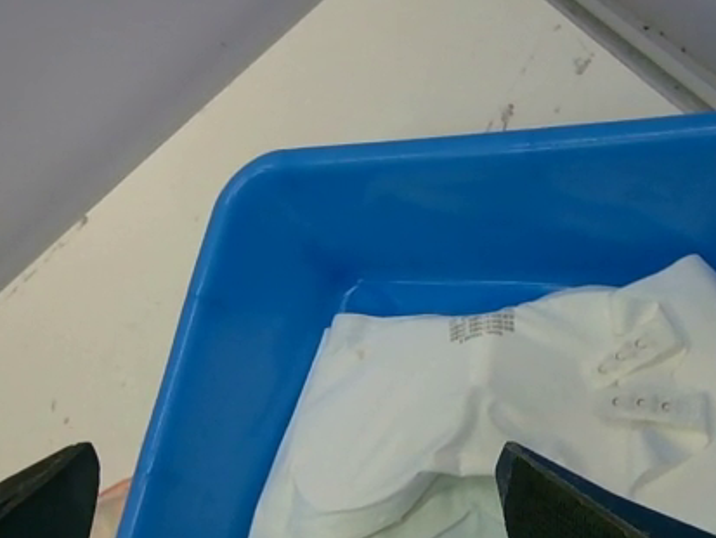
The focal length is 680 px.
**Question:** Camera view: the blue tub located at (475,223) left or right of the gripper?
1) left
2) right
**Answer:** 2

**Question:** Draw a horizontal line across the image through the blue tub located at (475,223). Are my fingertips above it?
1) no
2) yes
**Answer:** 1

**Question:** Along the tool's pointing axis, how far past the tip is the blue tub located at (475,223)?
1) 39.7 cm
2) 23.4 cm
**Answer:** 2

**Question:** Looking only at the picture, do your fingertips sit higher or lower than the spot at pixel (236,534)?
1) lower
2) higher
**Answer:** 2

